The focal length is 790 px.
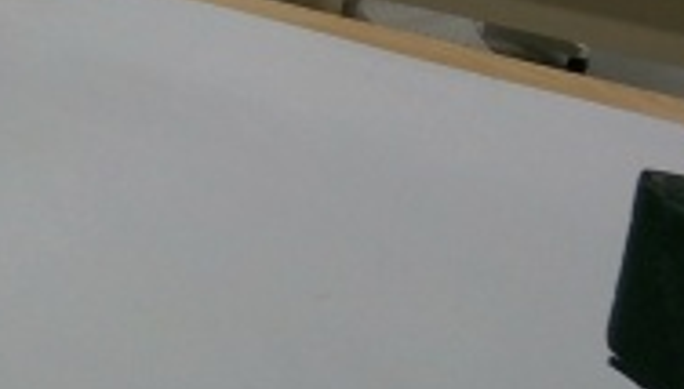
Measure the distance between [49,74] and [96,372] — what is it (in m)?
0.195

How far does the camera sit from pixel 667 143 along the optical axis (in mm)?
393

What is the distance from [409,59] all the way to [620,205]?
14.4cm

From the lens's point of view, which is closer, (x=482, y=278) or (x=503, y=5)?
(x=482, y=278)

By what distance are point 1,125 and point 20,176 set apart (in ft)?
0.141

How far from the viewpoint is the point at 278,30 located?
0.446 meters

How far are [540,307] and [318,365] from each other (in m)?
0.081

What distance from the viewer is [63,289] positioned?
9.20 inches

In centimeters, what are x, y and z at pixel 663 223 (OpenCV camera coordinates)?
(3.5, 0.3, 9.8)

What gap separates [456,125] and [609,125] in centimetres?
7.6

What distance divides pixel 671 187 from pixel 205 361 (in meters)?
0.150

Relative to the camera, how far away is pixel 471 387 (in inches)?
9.23

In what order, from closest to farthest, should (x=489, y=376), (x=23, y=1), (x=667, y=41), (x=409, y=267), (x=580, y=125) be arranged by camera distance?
(x=489, y=376)
(x=409, y=267)
(x=580, y=125)
(x=23, y=1)
(x=667, y=41)

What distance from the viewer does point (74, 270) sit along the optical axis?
0.791ft

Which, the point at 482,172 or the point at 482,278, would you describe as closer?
the point at 482,278

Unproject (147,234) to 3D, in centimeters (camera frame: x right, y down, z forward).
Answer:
(-6.6, 1.4, 26.4)

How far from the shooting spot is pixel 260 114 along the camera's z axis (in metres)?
0.355

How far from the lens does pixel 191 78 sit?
1.234ft

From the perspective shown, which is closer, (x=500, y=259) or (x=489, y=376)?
(x=489, y=376)

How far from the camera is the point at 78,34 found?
403 millimetres

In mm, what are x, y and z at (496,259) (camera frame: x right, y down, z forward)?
(51, 22, 289)

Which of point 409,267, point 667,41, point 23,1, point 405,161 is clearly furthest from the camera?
point 667,41

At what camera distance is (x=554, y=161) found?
36.1cm
